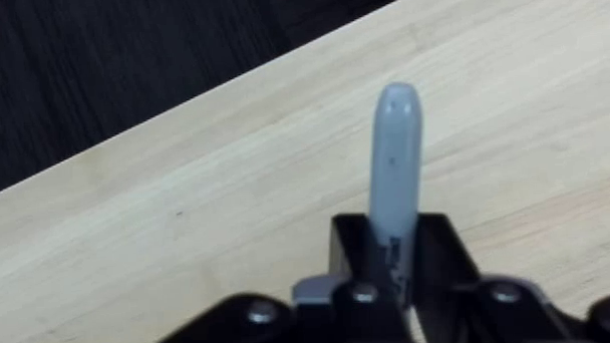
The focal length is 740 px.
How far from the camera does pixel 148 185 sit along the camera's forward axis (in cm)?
31.8

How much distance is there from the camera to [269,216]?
0.310 metres

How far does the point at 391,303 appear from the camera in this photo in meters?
0.126

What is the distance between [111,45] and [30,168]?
257 mm

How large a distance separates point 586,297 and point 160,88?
3.353 feet

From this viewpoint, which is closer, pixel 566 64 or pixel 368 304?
pixel 368 304

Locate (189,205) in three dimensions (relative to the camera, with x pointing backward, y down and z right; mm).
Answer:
(-315, 15, -50)

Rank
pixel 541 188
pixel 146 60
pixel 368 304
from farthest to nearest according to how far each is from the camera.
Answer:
pixel 146 60 > pixel 541 188 > pixel 368 304

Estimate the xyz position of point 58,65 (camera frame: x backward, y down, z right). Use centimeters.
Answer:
(-125.8, -18.4, -42.7)

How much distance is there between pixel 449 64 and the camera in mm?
305

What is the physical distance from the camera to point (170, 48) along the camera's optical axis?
123.4 centimetres

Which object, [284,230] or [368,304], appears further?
[284,230]

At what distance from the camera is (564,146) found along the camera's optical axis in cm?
29.7

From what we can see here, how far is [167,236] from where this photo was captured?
0.316 metres

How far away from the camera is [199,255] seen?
0.313 m

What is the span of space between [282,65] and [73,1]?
105.5 cm

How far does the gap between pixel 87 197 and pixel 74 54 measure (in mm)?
1004

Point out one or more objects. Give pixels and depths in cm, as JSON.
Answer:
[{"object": "pen", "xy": [396, 149], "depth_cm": 16.3}]
